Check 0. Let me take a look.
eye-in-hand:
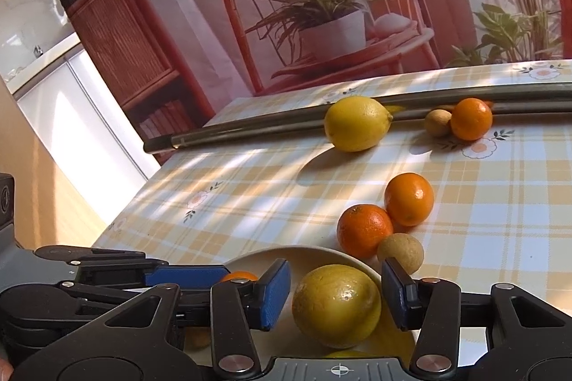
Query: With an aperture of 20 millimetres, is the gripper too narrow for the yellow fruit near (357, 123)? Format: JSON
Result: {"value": true}
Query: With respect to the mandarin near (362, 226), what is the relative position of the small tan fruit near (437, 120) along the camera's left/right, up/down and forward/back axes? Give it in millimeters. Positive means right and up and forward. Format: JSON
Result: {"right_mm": 72, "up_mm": 83, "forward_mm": 73}
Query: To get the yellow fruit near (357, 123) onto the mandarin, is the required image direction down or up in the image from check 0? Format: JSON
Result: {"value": "down"}
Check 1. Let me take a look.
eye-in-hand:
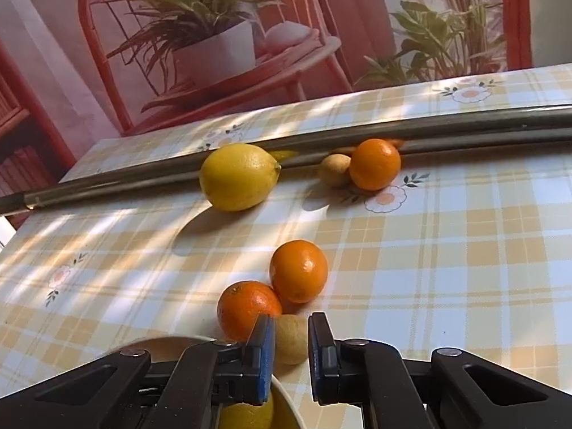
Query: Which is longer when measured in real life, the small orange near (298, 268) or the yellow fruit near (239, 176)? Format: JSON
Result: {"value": "yellow fruit"}
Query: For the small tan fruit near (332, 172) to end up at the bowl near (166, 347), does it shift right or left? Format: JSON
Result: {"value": "left"}
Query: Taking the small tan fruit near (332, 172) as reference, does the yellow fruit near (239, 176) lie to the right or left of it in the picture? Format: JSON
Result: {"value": "left"}
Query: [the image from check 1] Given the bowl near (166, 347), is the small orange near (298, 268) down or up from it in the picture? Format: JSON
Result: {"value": "up"}
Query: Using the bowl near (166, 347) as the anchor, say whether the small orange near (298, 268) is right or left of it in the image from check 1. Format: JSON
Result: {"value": "right"}
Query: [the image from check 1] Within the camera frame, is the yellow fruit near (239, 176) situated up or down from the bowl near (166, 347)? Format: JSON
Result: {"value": "up"}
